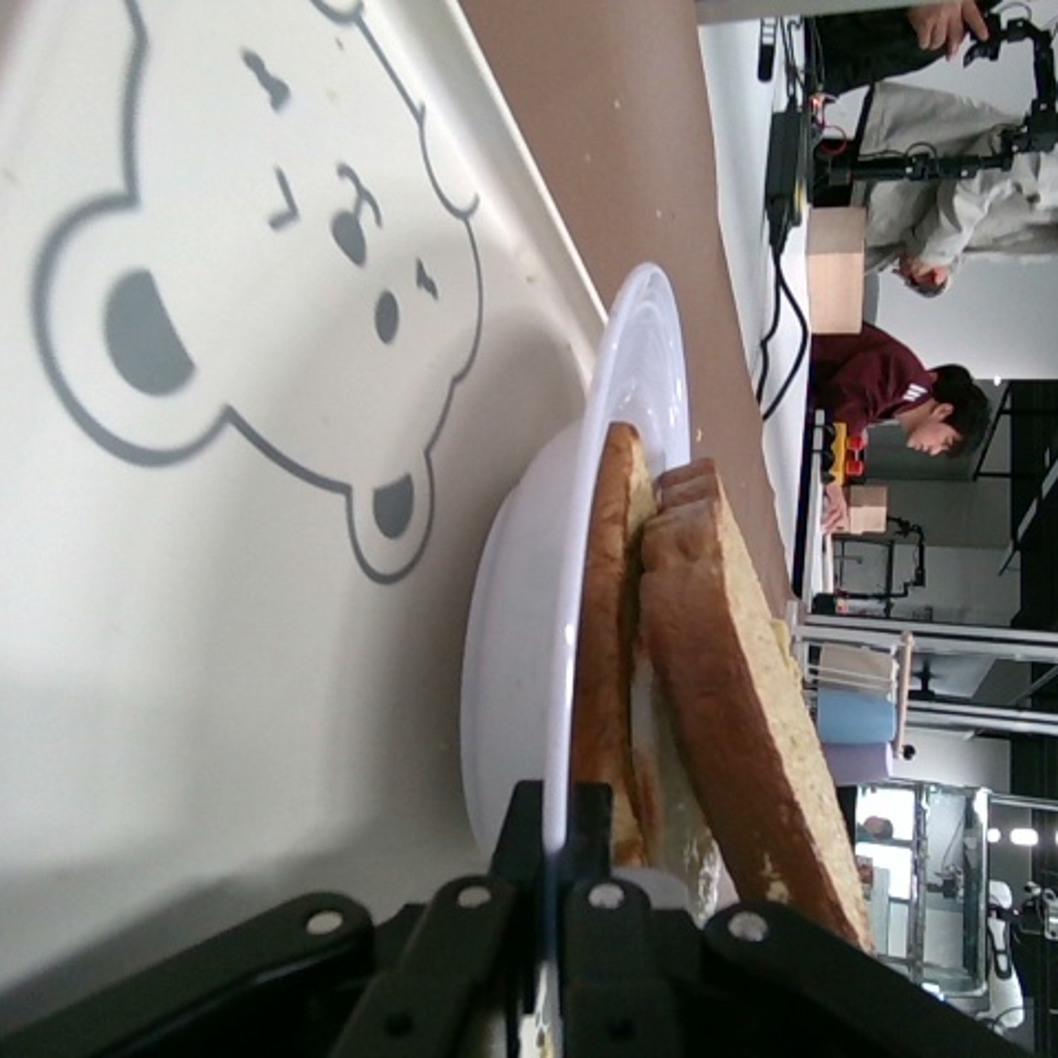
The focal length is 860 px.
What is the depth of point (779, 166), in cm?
86.9
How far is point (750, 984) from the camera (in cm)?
10.2
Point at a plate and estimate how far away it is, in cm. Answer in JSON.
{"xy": [523, 633], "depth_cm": 16.1}
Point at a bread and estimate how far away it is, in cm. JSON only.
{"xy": [748, 739], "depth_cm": 15.7}
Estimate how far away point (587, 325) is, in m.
0.285
